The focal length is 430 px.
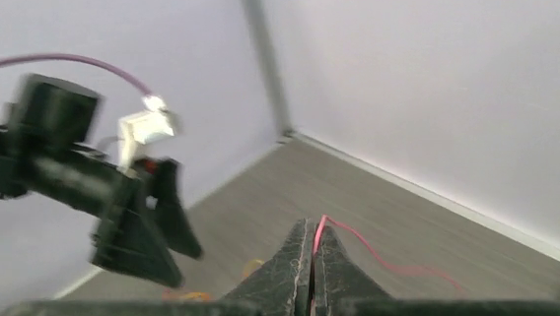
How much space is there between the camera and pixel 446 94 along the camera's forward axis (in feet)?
2.259

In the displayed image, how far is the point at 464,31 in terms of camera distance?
0.608m

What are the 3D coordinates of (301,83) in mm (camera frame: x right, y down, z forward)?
(52, -172, 999)

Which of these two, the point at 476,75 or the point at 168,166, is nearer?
the point at 168,166

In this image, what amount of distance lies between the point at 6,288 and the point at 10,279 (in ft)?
0.073

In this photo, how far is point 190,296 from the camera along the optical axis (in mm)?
747

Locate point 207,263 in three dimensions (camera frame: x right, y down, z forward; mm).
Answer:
(-133, 198, 803)

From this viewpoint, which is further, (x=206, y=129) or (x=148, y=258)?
(x=206, y=129)

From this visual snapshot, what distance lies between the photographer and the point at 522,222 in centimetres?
68.9

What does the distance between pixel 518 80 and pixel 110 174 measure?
1.754ft

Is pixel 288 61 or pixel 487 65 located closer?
pixel 487 65

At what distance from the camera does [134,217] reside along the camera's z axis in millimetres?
419

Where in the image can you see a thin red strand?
[366,249]

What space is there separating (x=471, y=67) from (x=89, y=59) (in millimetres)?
637

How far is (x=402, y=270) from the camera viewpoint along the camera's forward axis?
26.98 inches

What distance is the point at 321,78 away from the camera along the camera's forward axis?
0.932m

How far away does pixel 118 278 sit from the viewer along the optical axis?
2.711ft

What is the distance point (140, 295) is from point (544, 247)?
0.703 meters
